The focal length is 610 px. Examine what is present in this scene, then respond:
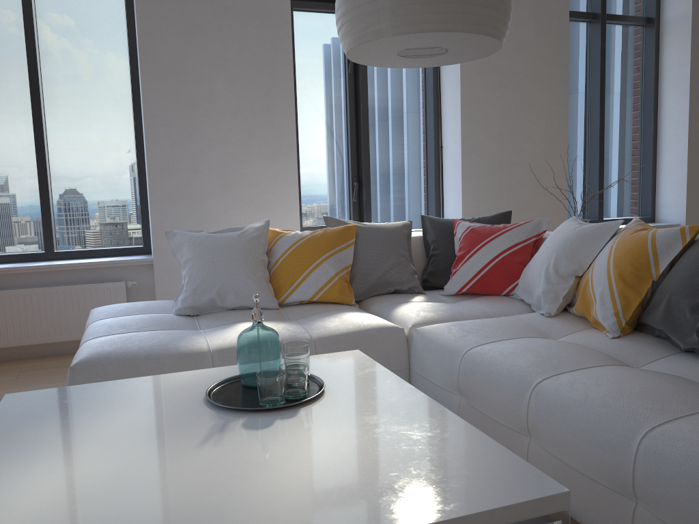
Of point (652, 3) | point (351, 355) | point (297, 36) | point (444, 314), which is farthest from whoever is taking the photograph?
point (652, 3)

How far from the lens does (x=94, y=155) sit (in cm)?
421

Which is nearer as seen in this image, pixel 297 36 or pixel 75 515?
pixel 75 515

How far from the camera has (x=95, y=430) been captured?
1450 mm

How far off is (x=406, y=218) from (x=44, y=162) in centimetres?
272

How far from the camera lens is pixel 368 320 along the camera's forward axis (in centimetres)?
264

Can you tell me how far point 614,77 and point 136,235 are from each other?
176 inches

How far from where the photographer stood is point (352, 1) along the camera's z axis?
75.1 inches

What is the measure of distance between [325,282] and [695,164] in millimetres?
4167

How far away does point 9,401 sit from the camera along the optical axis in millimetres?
1682

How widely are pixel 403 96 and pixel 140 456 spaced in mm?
4153

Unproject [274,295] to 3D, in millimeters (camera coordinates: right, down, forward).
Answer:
(-376, 168, 3017)

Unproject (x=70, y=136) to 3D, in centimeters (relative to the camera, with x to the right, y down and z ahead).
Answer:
(-191, -86, 415)

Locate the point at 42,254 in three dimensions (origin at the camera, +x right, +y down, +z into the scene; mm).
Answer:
(-2052, -48, 4048)

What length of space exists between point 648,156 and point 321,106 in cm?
324

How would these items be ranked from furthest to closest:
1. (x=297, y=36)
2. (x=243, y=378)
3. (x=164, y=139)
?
(x=297, y=36), (x=164, y=139), (x=243, y=378)

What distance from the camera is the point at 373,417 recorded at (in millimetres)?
1472

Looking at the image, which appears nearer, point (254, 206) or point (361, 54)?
point (361, 54)

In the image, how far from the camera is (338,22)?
2.03 m

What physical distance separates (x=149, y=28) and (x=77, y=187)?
1198mm

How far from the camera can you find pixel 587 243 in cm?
258

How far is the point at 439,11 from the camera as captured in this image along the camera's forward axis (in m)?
1.80

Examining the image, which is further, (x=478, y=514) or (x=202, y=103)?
(x=202, y=103)
